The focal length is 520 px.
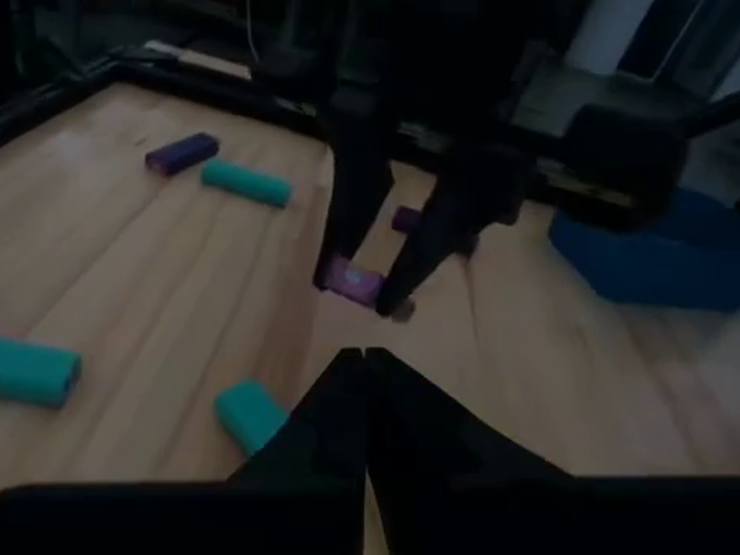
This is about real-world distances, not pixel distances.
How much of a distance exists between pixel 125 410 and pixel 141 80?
448mm

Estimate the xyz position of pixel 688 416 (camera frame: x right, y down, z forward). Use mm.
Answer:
(213, 94, 369)

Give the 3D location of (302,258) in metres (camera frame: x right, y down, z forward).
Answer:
(-0.051, -0.014, 0.382)

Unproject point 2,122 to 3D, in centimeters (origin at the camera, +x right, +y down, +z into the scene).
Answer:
(-29.4, -12.4, 38.4)

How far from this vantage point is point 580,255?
0.493 m

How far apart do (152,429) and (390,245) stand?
254 millimetres

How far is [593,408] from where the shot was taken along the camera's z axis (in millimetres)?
345

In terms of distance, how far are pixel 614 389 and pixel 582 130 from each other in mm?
236

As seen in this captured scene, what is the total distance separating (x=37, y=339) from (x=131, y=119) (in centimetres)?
30.7

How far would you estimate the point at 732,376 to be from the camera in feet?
1.407

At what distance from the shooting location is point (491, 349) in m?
0.363

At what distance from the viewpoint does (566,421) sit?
0.327 metres

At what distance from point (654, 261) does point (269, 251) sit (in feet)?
1.027

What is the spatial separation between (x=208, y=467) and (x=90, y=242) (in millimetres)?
184

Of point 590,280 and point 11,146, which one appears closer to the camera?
point 11,146

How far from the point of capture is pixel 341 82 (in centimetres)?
23.6

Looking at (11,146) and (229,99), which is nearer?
(11,146)

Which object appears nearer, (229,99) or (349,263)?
(349,263)

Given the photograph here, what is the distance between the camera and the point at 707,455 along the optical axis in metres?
0.342

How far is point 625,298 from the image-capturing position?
47.0cm

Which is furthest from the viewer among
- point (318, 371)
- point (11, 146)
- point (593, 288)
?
point (593, 288)

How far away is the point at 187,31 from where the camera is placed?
3368 mm

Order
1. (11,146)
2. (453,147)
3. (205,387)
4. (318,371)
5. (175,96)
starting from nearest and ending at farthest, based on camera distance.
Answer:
(453,147) < (205,387) < (318,371) < (11,146) < (175,96)
